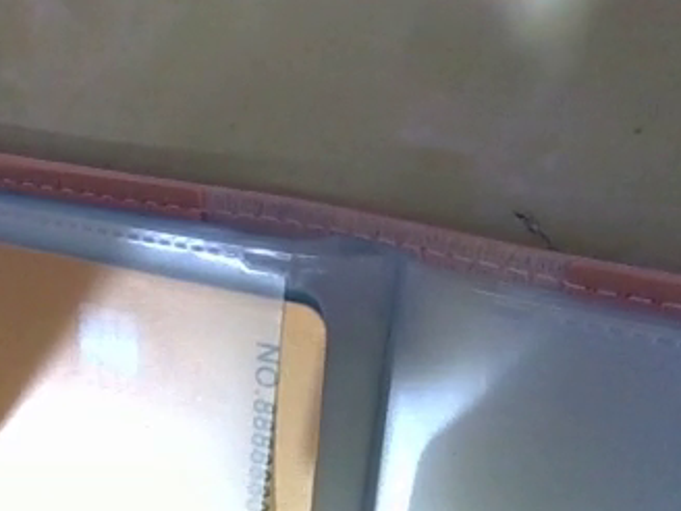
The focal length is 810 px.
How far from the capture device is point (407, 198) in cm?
9.5

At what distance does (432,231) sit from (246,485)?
38mm

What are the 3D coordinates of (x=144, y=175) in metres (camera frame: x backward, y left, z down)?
(-0.103, 0.026, -0.010)

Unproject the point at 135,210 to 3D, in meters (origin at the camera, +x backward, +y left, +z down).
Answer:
(-0.100, 0.026, -0.006)

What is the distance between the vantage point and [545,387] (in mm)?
91

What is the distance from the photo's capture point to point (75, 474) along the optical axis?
10.6 centimetres

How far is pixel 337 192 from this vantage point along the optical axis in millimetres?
97

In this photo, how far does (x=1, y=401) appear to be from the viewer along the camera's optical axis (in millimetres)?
107

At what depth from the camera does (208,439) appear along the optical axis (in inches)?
3.82

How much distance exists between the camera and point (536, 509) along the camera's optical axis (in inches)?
3.75

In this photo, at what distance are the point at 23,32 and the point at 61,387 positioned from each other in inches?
1.86

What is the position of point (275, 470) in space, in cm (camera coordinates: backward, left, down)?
(-9.6, 0.8, 2.5)

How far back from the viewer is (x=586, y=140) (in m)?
0.088

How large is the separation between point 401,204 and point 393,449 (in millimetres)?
29

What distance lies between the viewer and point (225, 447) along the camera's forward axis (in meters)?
0.097

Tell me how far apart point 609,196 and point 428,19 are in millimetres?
27

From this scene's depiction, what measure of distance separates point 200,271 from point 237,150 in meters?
0.017

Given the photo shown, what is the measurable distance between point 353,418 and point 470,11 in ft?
0.153
